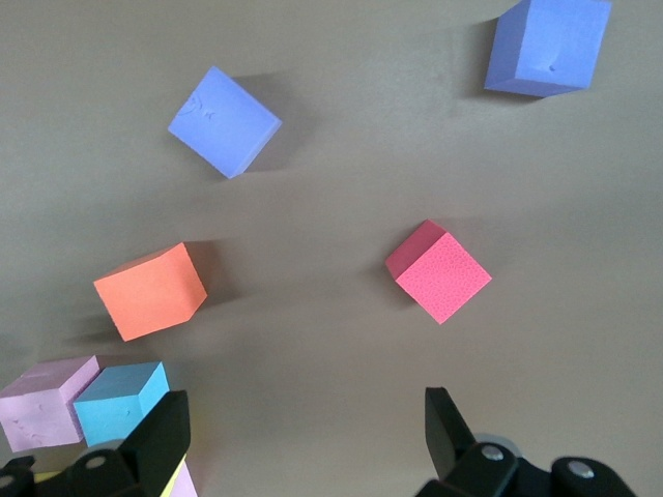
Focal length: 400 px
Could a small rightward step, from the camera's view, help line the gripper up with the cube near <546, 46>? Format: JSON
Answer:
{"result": "yes"}
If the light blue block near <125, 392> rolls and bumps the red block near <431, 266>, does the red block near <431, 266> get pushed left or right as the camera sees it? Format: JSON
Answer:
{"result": "right"}
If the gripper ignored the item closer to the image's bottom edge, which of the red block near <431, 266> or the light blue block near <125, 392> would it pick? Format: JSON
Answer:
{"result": "the red block"}
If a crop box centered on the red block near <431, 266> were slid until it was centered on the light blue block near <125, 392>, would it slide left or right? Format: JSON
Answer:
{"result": "left"}
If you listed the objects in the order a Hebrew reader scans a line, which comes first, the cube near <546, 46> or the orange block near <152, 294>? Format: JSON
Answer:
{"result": "the cube"}
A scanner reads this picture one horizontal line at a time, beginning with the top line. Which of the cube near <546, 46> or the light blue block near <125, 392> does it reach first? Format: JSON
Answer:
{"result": "the cube"}
